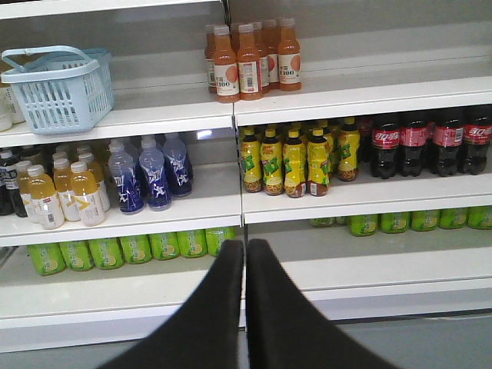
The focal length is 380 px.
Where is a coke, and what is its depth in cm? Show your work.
Pixel: (385, 132)
Opposite edges: (372, 145), (397, 146)
Span in the image = √((397 − 372)² + (146 − 145)²) = 25 px
True span ≈ 7.4 cm
Depth = focal length × true span / span in the image = 380 × 7.4 / 25 = 112.5 cm
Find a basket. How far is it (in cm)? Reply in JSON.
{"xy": [64, 88], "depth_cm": 87.1}
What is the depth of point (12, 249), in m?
1.46
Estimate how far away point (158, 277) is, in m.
1.26
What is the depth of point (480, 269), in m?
1.16
